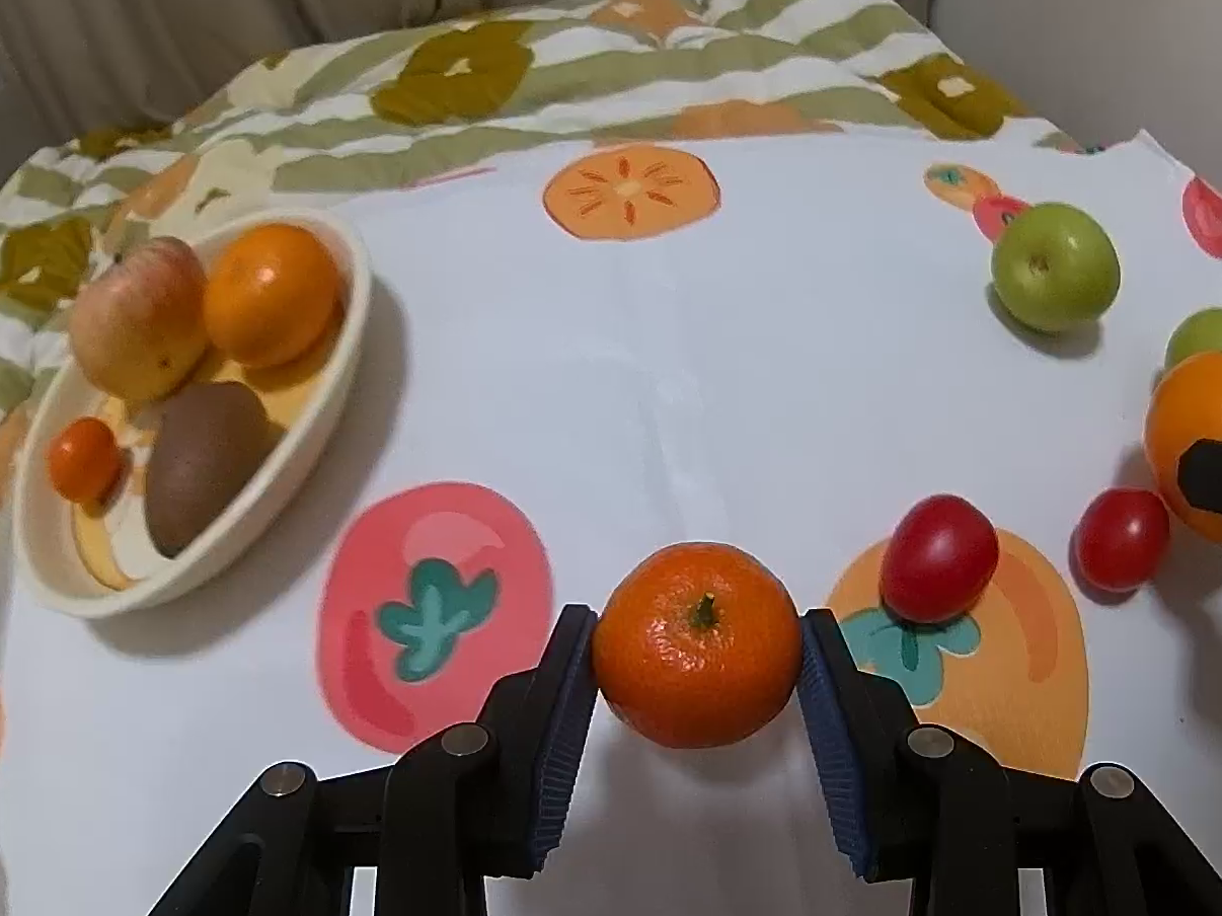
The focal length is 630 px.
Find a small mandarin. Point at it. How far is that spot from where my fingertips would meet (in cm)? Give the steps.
Where the fingertips would meet: pixel (698, 626), depth ≈ 13.1 cm
Small mandarin: pixel (699, 657), depth ≈ 10.0 cm
Ahead = object depth - fingertip depth = 10.0 - 13.1 = -3.1 cm
Right of the fingertips ≈ 0.0 cm
Down from the fingertips ≈ -0.3 cm
Total distance = sqrt(ahead^2 + right^2 + down^2) = sqrt((-3.1)^2 + 0.0^2 + (-0.3)^2) = 3.1 cm
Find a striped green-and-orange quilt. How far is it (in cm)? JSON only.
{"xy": [603, 69], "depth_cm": 65.5}
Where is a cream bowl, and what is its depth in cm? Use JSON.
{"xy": [339, 373], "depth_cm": 16.9}
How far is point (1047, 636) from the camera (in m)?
0.16
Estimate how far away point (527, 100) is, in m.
0.67
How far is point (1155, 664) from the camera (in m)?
0.15
